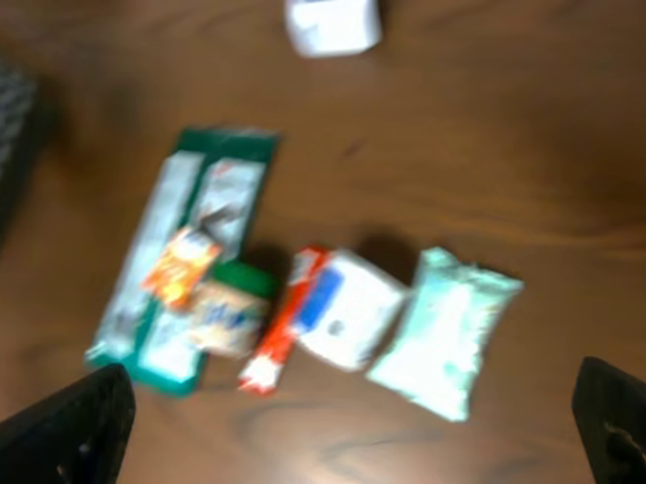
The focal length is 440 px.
Identify whether the green packet at (428, 367) is left or right of the gripper in the image.
Right
After going 0.1 m forward, am I still short of the green packet at (428, 367)?
Yes
